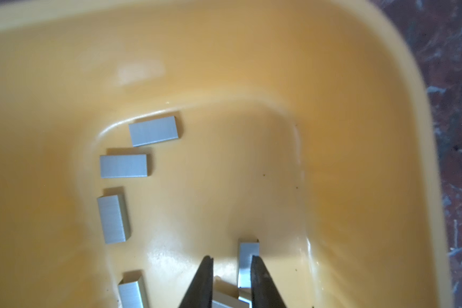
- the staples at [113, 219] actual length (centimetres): 2.7
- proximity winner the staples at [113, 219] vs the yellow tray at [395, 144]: yellow tray
